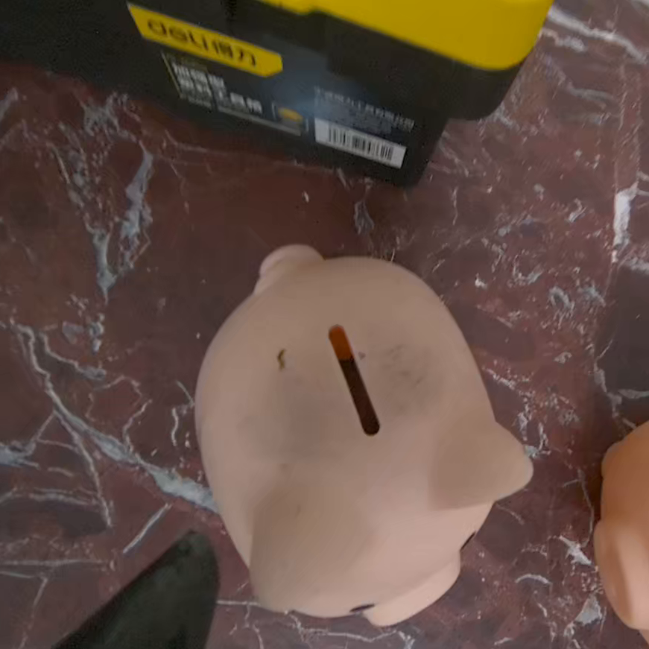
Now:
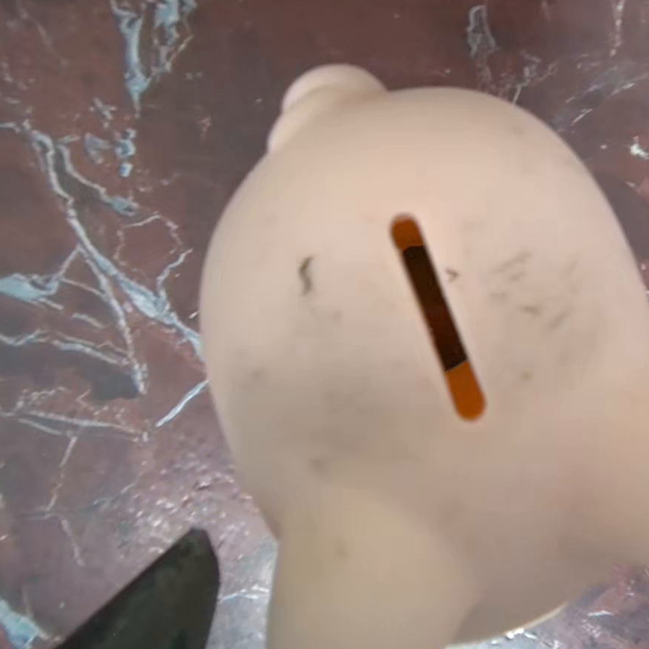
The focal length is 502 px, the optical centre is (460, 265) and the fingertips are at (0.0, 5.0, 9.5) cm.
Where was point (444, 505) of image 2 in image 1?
[358, 483]
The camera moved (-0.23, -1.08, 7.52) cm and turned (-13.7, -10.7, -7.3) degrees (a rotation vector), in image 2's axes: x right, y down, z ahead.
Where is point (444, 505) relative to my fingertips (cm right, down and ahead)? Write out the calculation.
Match in image 1: (358, 483)
Lens distortion: small
Without the rotation = (358, 483) rotated by (13.7, 10.7, 7.3) degrees = (440, 341)
Disparity in y = 341 − 505 = -164 px
Pixels from centre = 341 − 265 = 76 px
Depth = (focal length × move down − pixels from centre × move ahead) / disparity = (502 × (-1.08) − 76 × 7.52) / (-164) = (-542.16 − 571.52) / (-164) = -1113.68 / (-164) = 6.8 cm
Right of the camera ≈ -0.2 cm
Down from the camera ≈ 3.0 cm
Offset = (right, down, depth) − fingertips = (-0.2, 3.0, 6.8) − (0.0, 5.0, 9.5) = (-0.2, -2.0, -2.7) cm
Would closing now pinch that exact spot? no
